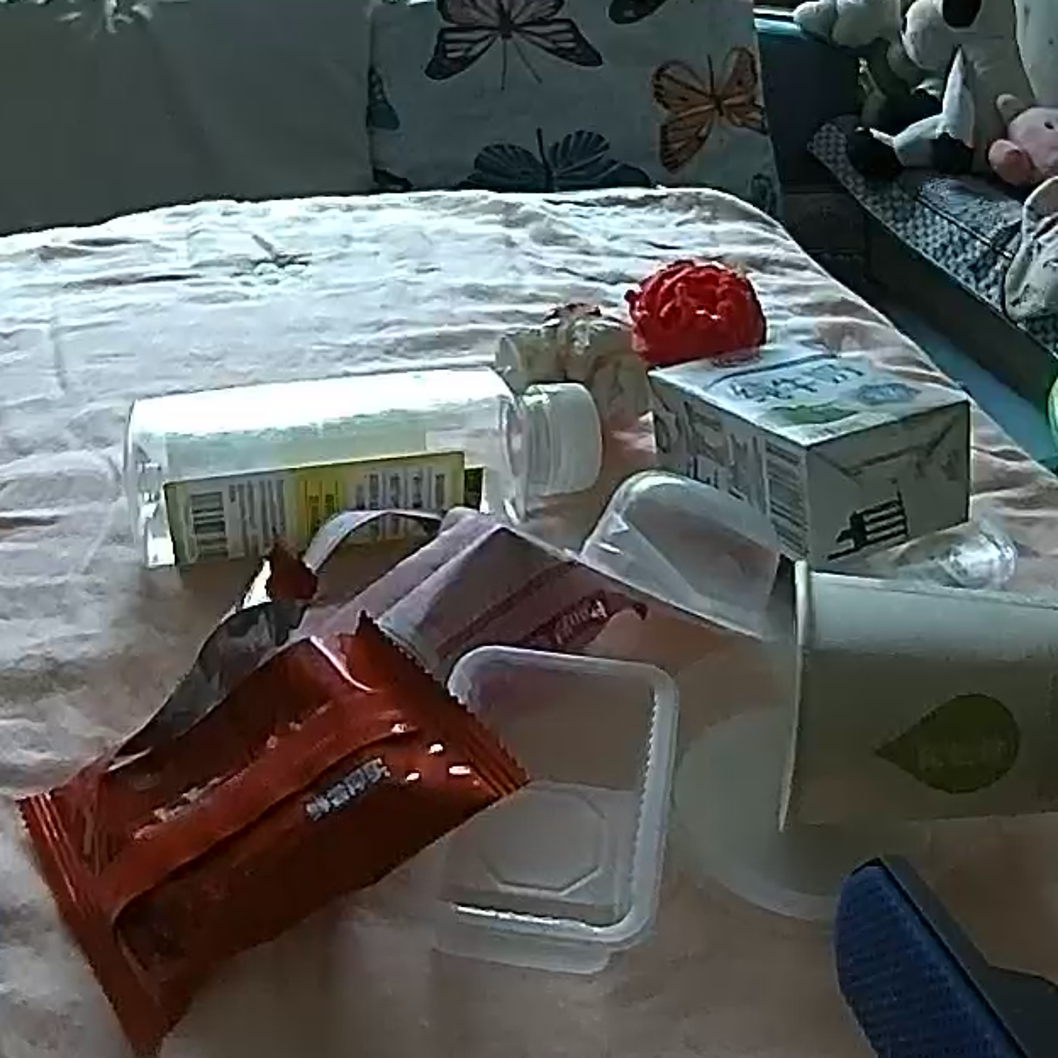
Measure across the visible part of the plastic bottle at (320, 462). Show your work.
Real size ≈ 16.4 cm
Endpoints: (130, 486), (601, 427)
Apparent size = √((601 - 130)² + (486 - 427)²) = 475 px
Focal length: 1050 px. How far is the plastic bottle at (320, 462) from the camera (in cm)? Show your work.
Depth = focal length · real size / apparent size = 1050 · 16.4 / 475 = 36.3 cm
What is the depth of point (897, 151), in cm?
125.1
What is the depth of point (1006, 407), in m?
1.066
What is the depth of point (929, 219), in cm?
120.8
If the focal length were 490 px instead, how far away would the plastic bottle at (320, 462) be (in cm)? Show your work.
Depth = focal length · real size / apparent size = 490 · 16.4 / 475 = 16.9 cm
